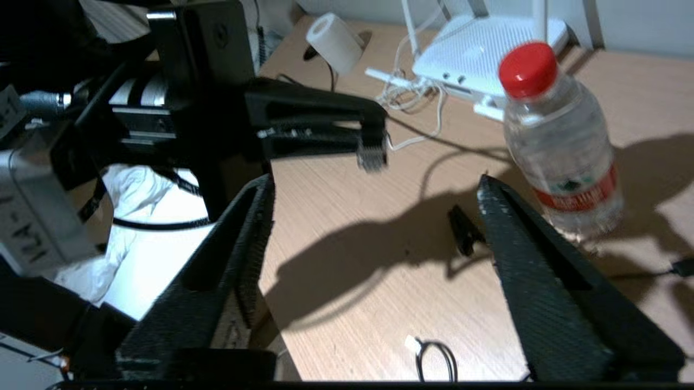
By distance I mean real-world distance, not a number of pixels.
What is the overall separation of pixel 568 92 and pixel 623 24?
26.7 cm

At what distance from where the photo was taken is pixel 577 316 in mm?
66

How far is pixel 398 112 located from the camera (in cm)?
57.1

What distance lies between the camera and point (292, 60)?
0.97m

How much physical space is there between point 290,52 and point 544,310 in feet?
3.45

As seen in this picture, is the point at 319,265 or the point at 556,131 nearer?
the point at 556,131

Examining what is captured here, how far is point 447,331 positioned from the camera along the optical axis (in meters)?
0.37

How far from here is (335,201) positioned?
576 mm

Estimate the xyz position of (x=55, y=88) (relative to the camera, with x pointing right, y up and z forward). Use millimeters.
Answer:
(-153, 57, 184)

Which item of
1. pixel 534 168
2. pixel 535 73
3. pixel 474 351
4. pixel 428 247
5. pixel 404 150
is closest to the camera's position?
pixel 535 73

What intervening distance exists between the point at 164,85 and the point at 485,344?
34.4 cm

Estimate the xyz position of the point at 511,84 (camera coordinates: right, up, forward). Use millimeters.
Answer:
(106, 71, 221)

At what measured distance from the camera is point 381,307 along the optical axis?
0.43 meters

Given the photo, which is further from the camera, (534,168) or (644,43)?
(644,43)

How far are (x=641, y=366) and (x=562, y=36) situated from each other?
1.609 ft

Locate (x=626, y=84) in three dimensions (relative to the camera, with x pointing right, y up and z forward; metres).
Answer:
(0.305, 0.121, 0.374)

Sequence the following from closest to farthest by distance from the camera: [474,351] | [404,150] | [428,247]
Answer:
1. [474,351]
2. [428,247]
3. [404,150]

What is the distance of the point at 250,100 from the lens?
169 millimetres

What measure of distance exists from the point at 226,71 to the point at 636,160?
377mm

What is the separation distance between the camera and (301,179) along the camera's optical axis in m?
0.67

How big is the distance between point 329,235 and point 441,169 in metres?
0.20

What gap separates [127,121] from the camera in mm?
169

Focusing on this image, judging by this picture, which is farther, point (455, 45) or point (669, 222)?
point (455, 45)
